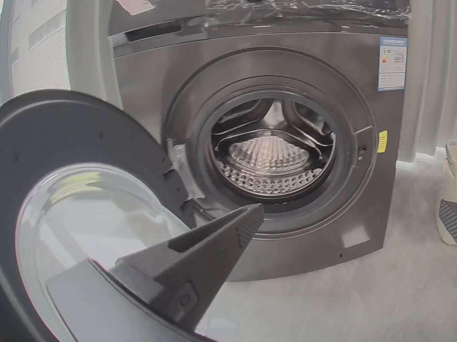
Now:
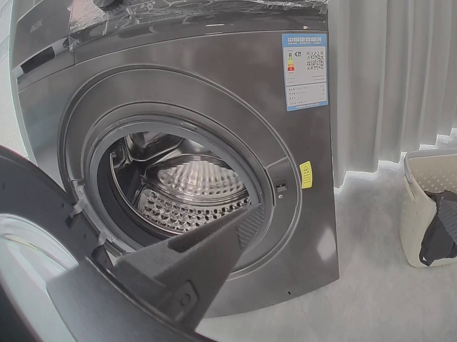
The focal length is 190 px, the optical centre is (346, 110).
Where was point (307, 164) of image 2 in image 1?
[384, 133]
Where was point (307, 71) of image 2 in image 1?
[393, 64]
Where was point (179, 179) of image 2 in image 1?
[248, 153]
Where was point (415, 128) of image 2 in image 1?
[451, 126]
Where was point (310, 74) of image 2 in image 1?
[395, 65]
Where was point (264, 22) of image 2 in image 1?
[369, 27]
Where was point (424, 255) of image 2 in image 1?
out of view
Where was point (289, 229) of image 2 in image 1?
[360, 189]
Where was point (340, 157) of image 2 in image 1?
hidden
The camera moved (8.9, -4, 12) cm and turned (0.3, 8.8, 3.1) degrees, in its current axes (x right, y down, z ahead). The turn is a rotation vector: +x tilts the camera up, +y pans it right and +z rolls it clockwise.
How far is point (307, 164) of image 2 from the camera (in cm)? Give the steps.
In image 1: (384, 133)
Lens distortion: small
Without the rotation = (384, 133) rotated by (-0.3, -8.8, -3.1) degrees = (356, 132)
Shift in x = 356 − 307 = 49 px
Pixels from centre = 356 − 346 = 10 px
Depth = (focal length × move right − pixels from centre × move ahead) ÷ shift = (190 × 8.9 − 10 × 12) ÷ 49 = (1691 − 120) ÷ 49 = 1571 ÷ 49 = 32.1 cm
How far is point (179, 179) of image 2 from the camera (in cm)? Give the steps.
In image 1: (248, 153)
Lens distortion: too large to triangulate
Estimated depth ≈ 44.2 cm
